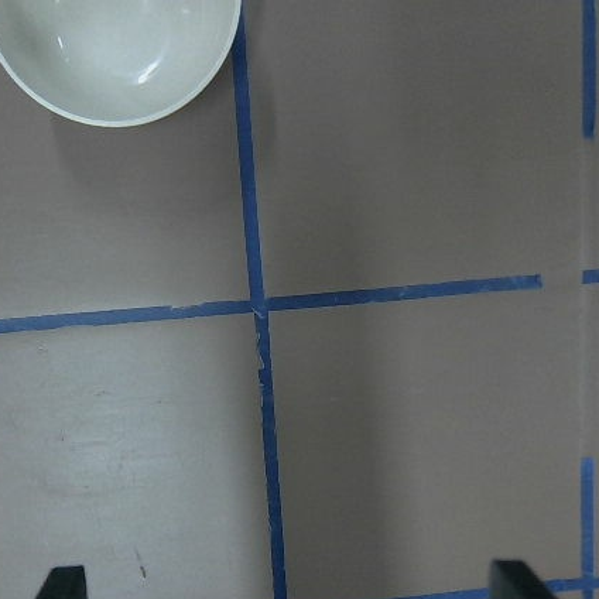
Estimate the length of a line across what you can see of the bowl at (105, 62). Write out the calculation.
Real size: about 13.0 cm
Edge pixels: (2, 63), (222, 63)
Size in pixels = 222 - 2 = 220 px
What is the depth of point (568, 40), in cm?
45.6
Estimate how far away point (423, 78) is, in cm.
45.6
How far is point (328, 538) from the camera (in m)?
0.501
